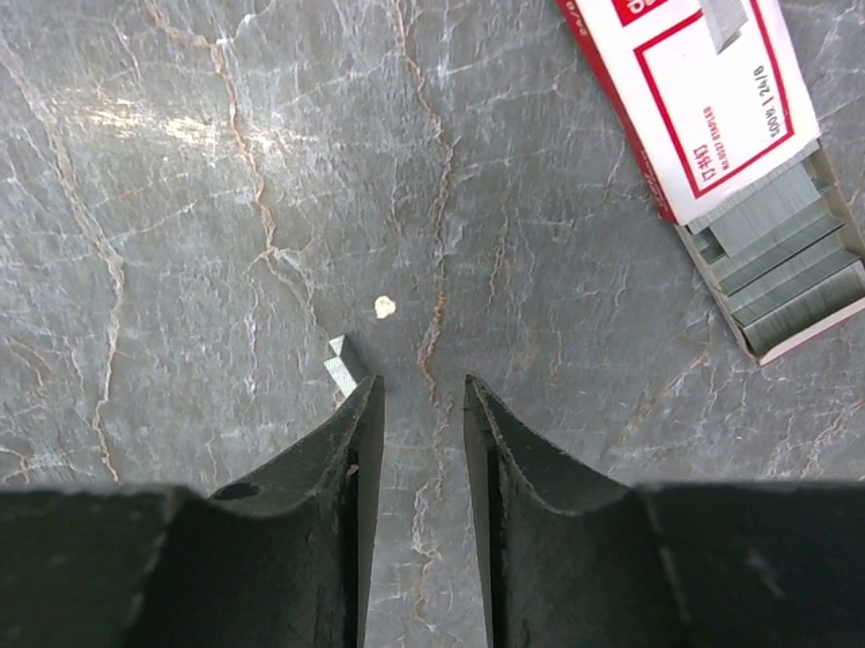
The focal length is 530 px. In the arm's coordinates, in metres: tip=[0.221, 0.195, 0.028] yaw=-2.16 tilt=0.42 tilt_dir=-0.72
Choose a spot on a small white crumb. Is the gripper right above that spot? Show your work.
Small white crumb: pixel (384, 308)
Going straight down, the gripper lands at: (418, 355)
Error right in the picture ≈ -0.010 m
Error up in the picture ≈ 0.016 m
Picture right, in the arm's axes = (cos(yaw), sin(yaw)) = (cos(-2.16), sin(-2.16)) = (-0.556, -0.831)
Picture up, in the arm's axes = (-sin(yaw), cos(yaw)) = (0.831, -0.556)
Move = error right × picture right + error up × picture up = -0.010 × (-0.556, -0.831) + 0.016 × (0.831, -0.556) = (0.019, -0.001) m
New position = tip + move = (0.221, 0.195) + (0.019, -0.001) = (0.240, 0.194) m
Length of the move = √(0.019² + (-0.001)²) = 0.019 m
Lined up (within 0.02 m)? 0.019 < 0.02, so yes
